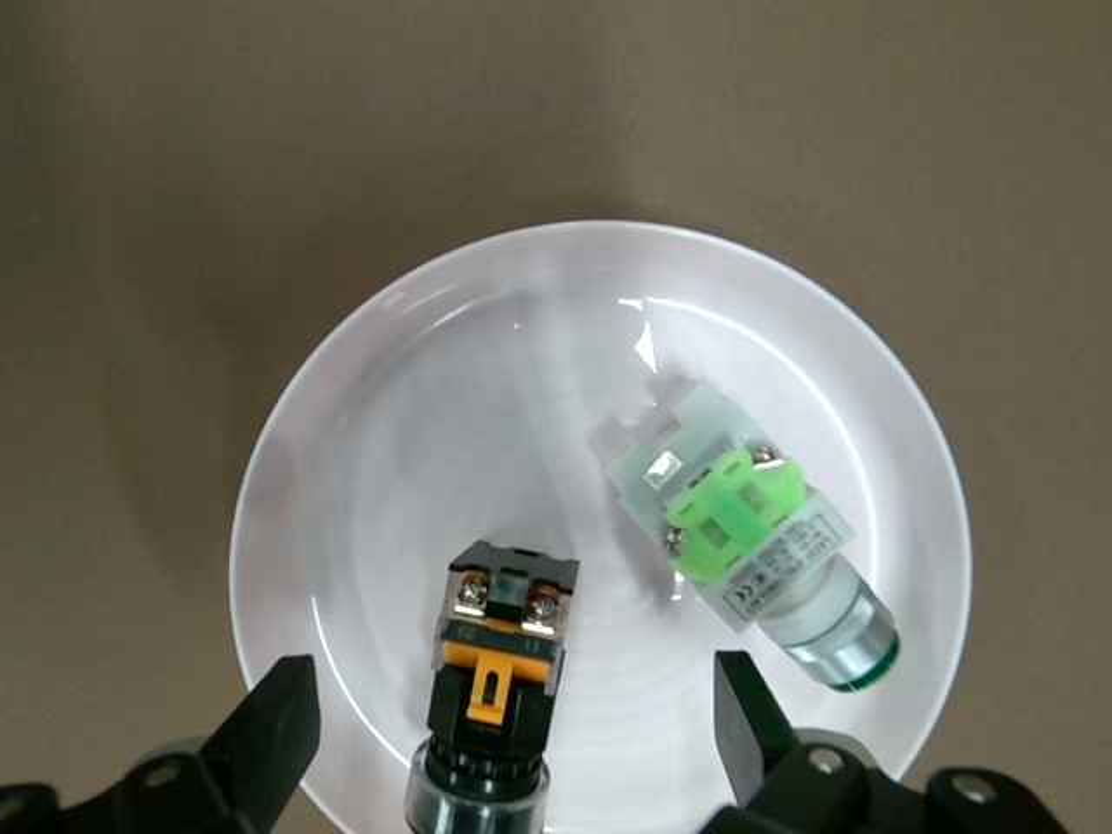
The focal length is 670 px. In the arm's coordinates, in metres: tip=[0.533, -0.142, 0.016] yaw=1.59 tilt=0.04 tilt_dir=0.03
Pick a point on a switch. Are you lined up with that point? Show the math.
Switch: pixel (501, 652)
Going straight down, the gripper lands at: (516, 664)
Error right in the image ~ -0.003 m
Error up in the image ~ 0.010 m
Image right, in the arm's axes = (cos(yaw), sin(yaw)) = (cos(1.59), sin(1.59)) = (-0.019, 1.000)
Image up, in the arm's axes = (-sin(yaw), cos(yaw)) = (-1.000, -0.019)
Move = error right * image right + error up * image up = -0.003 * (-0.019, 1.000) + 0.010 * (-1.000, -0.019) = (-0.010, -0.003) m
Goal = tip + move = (0.533, -0.142) + (-0.010, -0.003) = (0.523, -0.145) m
Distance to move = sqrt((-0.010)**2 + (-0.003)**2) = 0.010 m
Lined up (within 0.02 m)? 0.010 < 0.02, so yes
